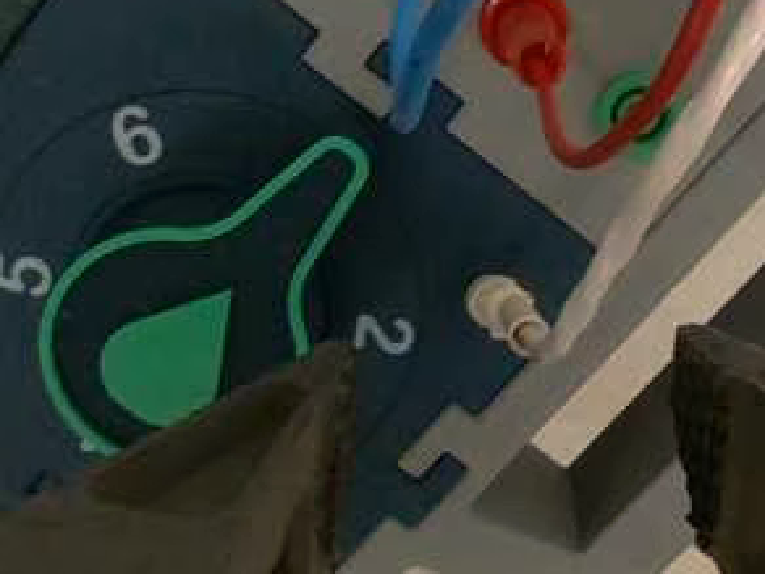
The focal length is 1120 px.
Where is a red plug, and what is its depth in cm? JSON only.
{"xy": [527, 11], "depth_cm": 16.9}
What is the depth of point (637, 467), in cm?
20.2
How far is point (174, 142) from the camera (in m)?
0.180
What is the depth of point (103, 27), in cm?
17.4
